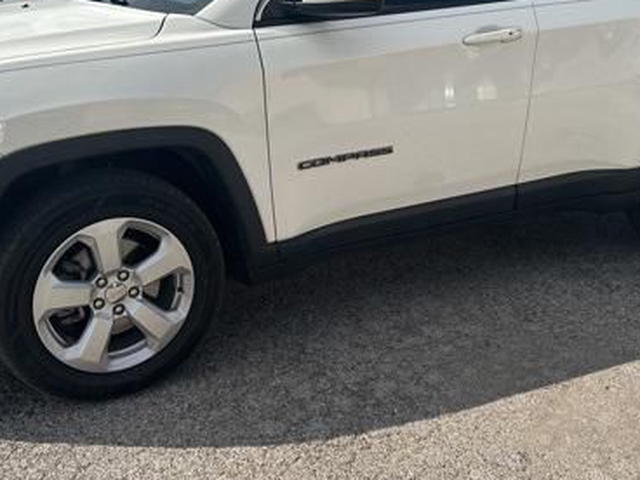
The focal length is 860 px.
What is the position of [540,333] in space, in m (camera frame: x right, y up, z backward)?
(0.88, -0.37, -3.52)

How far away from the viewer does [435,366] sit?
324 centimetres

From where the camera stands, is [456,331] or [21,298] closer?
[21,298]

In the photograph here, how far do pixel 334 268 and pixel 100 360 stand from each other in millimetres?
1559

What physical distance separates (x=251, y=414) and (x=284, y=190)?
774mm

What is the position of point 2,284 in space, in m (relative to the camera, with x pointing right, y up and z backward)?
(-0.98, -0.14, -2.62)

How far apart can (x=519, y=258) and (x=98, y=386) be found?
2293 mm

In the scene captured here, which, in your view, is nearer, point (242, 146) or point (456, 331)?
point (242, 146)

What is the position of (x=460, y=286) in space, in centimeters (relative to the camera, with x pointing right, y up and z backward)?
(64, -21, -399)

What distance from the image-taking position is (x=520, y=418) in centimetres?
290

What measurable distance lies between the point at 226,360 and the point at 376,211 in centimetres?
80

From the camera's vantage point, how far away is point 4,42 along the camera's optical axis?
2659 millimetres

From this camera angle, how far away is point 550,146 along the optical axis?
3681 millimetres

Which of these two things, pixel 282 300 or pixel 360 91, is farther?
pixel 282 300

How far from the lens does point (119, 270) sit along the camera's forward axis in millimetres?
2817

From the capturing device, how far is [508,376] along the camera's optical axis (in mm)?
3177

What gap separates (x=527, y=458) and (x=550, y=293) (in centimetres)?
135

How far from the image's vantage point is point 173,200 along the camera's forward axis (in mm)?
2844

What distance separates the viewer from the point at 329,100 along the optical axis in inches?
119

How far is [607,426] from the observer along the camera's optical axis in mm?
2858

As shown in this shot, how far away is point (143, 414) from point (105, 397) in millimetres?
154
